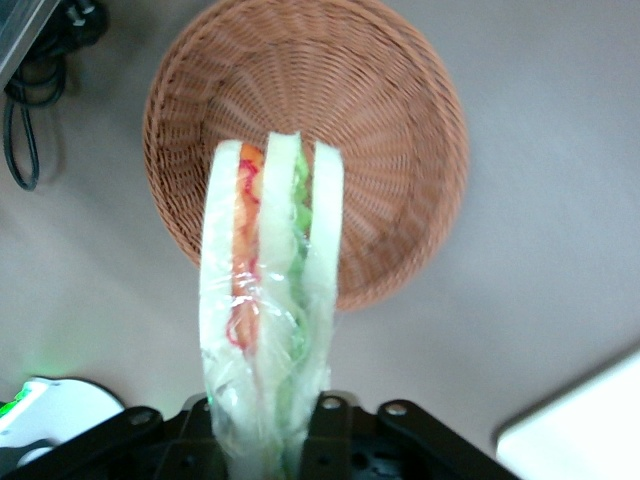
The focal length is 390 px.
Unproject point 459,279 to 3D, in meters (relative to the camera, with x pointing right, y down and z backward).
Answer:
(0.147, 0.037, -0.417)

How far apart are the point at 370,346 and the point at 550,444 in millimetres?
252

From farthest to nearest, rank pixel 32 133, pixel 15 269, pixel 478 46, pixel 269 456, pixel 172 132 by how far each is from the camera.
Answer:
pixel 15 269, pixel 32 133, pixel 172 132, pixel 478 46, pixel 269 456

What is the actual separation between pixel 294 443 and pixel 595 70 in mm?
388

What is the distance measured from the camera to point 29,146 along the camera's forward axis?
1.429ft

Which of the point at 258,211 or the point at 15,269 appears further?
the point at 15,269

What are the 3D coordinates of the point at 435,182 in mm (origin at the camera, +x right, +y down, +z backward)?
(101, -56, -348)

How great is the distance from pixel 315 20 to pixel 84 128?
282 millimetres

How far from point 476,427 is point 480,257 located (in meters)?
0.232

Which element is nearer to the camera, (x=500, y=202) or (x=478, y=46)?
(x=478, y=46)

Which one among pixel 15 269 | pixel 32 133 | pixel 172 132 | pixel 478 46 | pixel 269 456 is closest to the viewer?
pixel 269 456

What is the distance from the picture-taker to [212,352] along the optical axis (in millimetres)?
106

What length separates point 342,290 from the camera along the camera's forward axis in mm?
394

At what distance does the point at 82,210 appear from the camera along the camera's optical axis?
46.1 centimetres

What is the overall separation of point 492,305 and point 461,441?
0.357 meters

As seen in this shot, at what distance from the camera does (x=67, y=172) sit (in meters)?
0.446

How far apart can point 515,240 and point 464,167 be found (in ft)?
0.395

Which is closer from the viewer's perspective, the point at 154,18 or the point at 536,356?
the point at 154,18

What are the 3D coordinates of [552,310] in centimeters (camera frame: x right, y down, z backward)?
(24.6, 7.0, -41.3)

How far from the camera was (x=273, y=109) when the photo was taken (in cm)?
37.3

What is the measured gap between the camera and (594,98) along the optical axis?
13.29 inches

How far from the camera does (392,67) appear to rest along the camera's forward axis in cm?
33.0

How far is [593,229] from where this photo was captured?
14.84 inches
